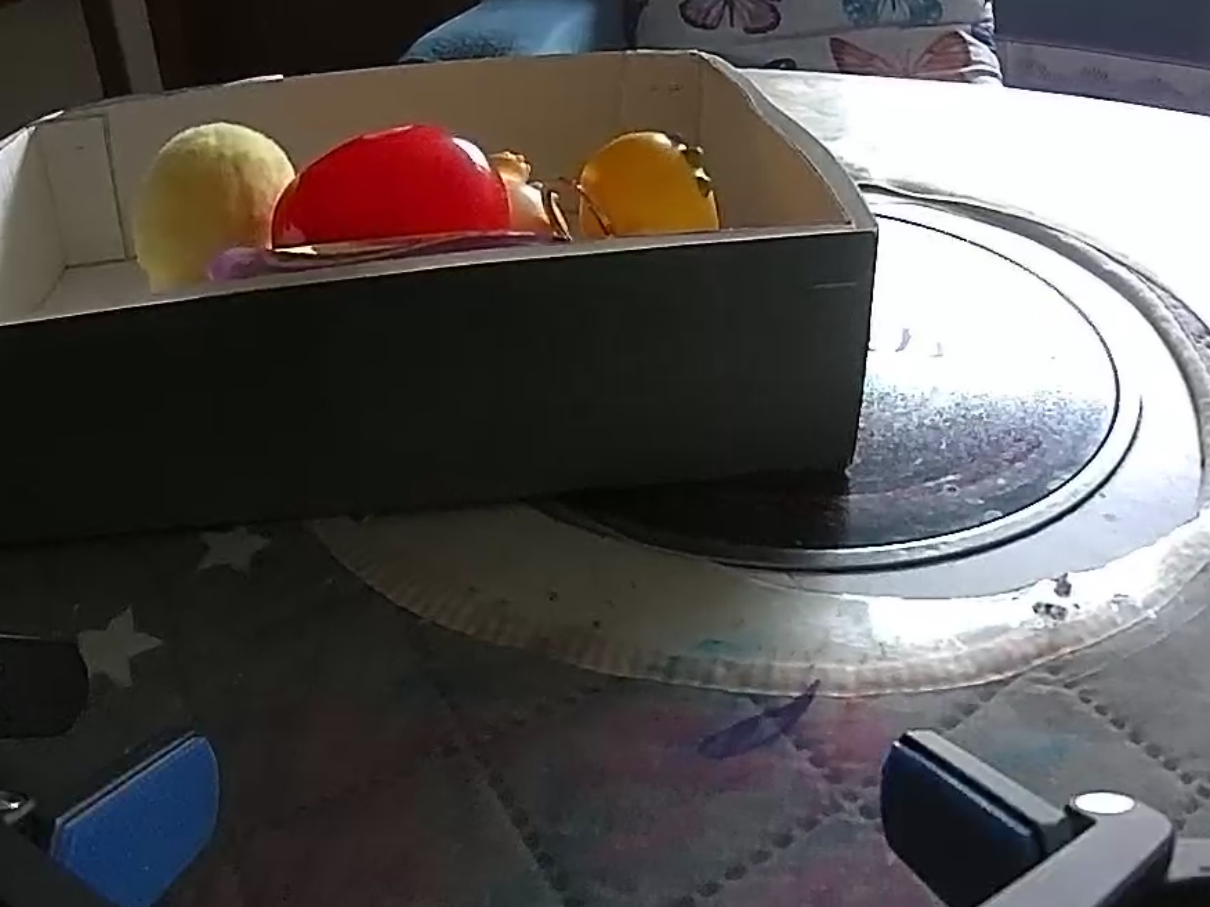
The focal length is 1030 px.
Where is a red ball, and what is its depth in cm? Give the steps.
Pixel: (398, 189)
Opposite edges: (288, 191), (498, 177)
Apparent size = sqrt((498 - 288)^2 + (191 - 177)^2) = 210 px
True size: about 5.2 cm
Depth = focal length * true size / apparent size = 1030 * 5.2 / 210 = 25.5 cm
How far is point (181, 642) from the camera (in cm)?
23.3
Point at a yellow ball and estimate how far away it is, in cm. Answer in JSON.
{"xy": [210, 196], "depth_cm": 24.7}
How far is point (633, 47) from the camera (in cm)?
161.7
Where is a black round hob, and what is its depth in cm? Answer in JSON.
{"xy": [962, 418], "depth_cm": 28.7}
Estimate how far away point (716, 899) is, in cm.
16.9
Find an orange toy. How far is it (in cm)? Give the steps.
Pixel: (645, 182)
Opposite edges: (575, 186), (710, 181)
Apparent size = sqrt((710 - 575)^2 + (186 - 181)^2) = 135 px
True size: about 3.6 cm
Depth = focal length * true size / apparent size = 1030 * 3.6 / 135 = 27.5 cm
